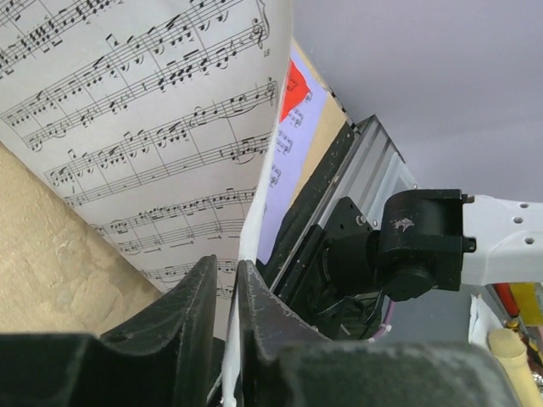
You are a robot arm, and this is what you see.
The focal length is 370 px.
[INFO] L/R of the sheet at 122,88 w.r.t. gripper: left
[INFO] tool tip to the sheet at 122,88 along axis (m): 0.096
